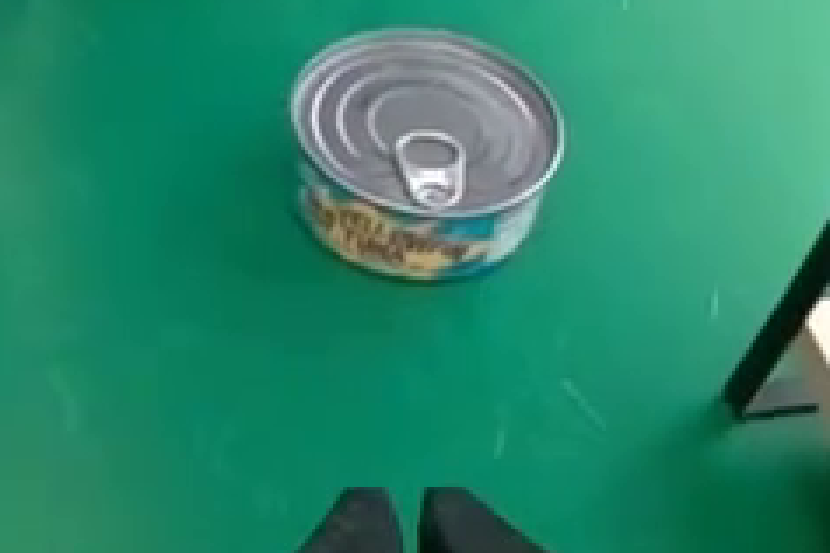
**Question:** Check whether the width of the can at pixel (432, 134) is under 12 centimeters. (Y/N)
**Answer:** Y

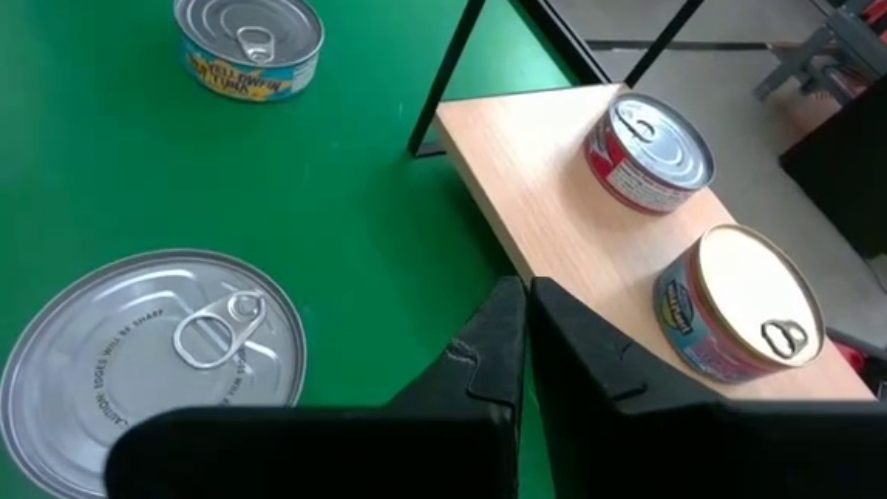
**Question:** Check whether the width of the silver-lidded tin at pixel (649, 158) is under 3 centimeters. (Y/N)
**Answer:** N

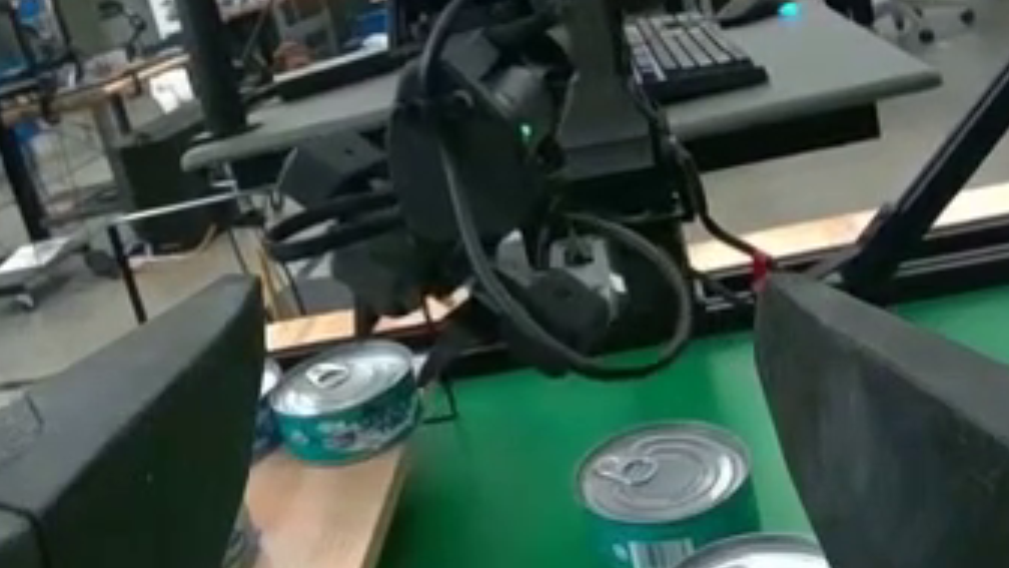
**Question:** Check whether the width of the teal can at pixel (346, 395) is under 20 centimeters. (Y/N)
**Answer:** Y

